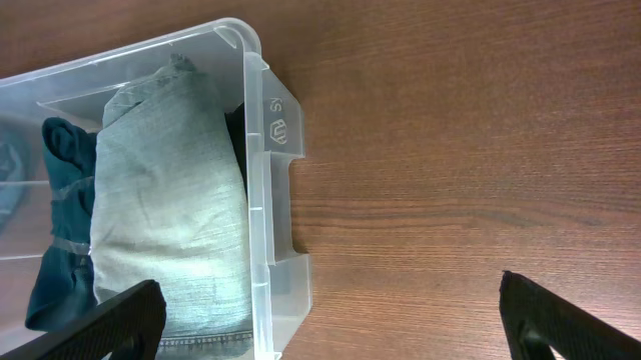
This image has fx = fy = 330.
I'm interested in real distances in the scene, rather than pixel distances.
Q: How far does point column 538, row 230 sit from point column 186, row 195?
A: roughly 11.8 in
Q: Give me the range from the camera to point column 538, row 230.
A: 11.1 in, roughly.
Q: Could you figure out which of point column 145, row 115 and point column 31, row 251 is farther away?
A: The more distant is point column 31, row 251.
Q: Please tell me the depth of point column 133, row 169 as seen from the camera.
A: 11.0 in or so.
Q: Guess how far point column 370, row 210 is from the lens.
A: Roughly 13.0 in from the viewpoint.
